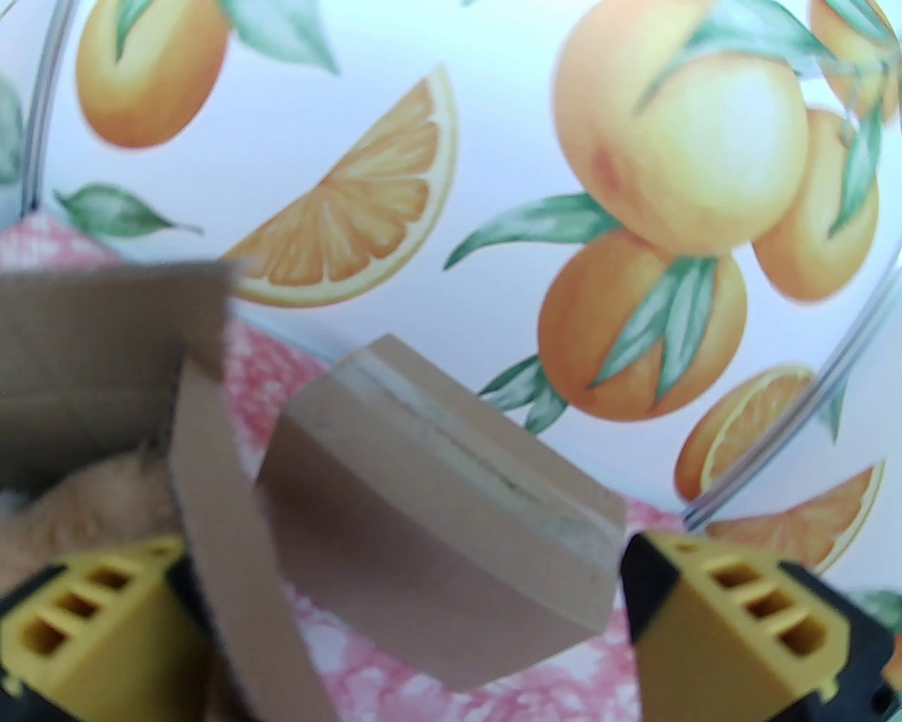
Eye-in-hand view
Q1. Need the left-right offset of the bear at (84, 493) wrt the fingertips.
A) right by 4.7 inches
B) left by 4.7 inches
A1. B)

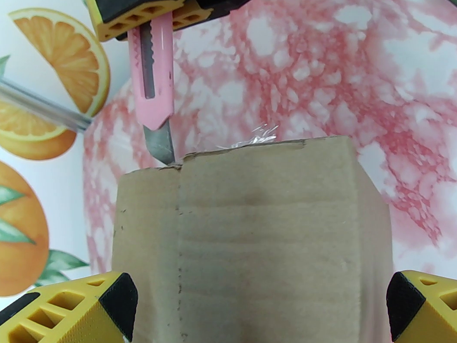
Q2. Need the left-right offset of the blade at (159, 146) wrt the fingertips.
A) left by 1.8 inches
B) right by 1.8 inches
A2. A)

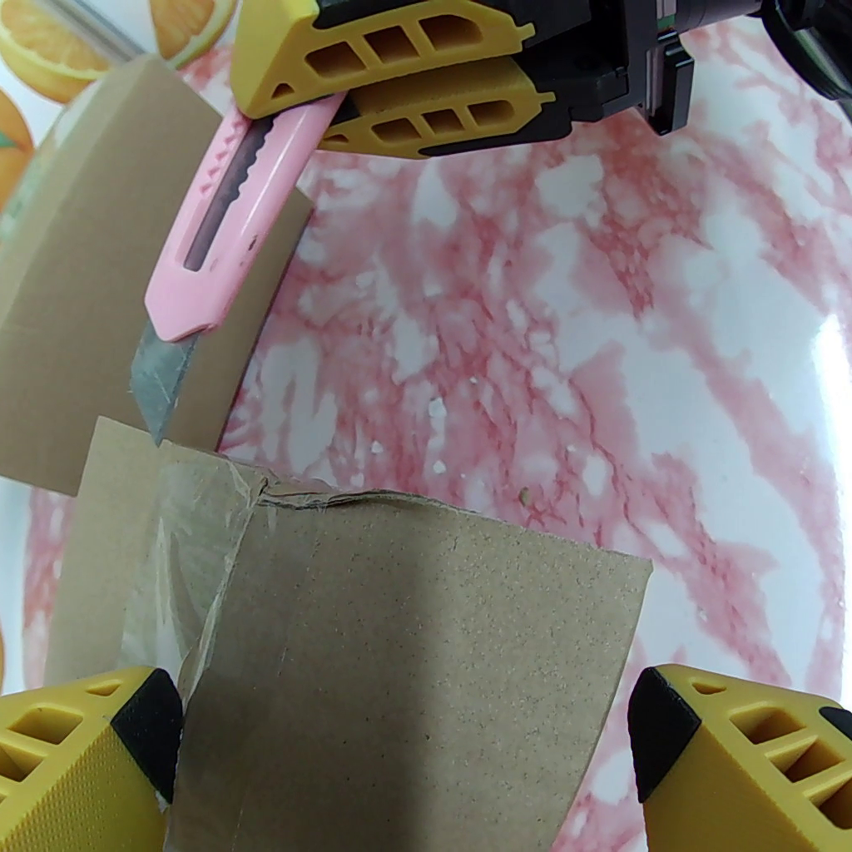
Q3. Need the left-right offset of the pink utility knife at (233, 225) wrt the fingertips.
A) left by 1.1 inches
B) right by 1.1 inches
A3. A)

